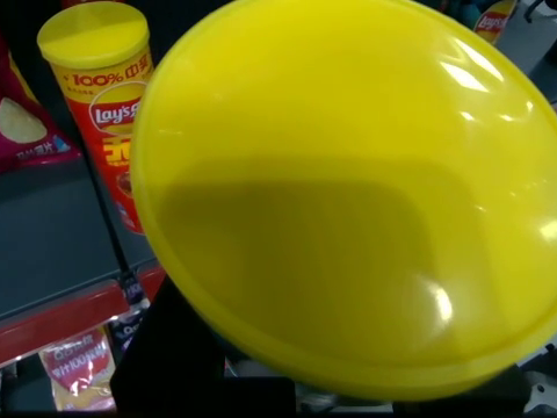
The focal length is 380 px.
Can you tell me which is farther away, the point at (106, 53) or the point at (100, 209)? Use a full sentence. From the camera's viewpoint, the farther of the point at (106, 53) and the point at (100, 209) is the point at (100, 209).
